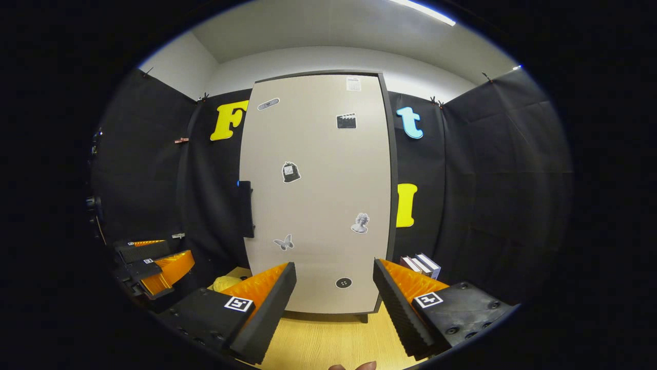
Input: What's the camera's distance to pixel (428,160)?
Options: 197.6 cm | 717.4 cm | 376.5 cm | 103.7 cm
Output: 103.7 cm
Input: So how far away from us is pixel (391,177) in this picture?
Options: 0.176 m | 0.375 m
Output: 0.375 m
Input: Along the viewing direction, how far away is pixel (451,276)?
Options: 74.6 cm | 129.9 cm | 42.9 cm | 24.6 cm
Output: 74.6 cm
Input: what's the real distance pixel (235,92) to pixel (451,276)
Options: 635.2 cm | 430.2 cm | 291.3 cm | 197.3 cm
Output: 197.3 cm
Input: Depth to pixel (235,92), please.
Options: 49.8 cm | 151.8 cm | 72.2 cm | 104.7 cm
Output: 72.2 cm
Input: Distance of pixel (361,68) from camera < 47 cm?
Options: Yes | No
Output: No
